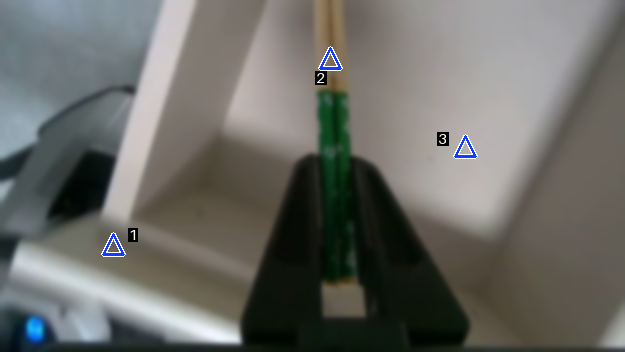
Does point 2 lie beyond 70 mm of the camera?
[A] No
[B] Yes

B

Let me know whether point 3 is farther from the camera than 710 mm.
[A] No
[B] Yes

A

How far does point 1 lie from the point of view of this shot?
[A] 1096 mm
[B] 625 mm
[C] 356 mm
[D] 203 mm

D

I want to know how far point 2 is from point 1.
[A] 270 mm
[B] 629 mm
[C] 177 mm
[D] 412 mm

C

